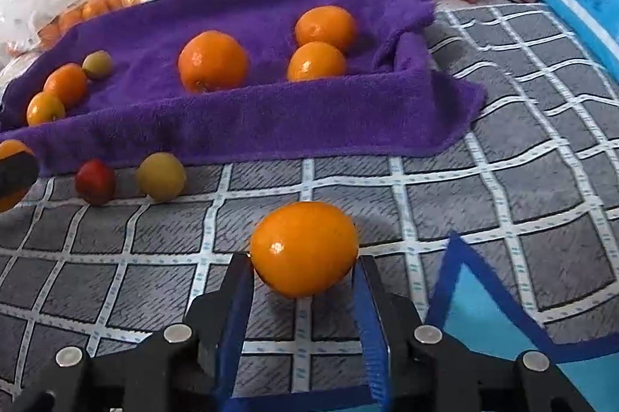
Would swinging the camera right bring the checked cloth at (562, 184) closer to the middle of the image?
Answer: yes
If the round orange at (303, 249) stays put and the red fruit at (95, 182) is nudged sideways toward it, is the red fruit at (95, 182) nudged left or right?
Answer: right
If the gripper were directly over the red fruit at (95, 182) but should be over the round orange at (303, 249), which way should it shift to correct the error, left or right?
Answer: right
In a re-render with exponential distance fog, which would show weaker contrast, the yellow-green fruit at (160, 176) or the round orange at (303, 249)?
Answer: the yellow-green fruit
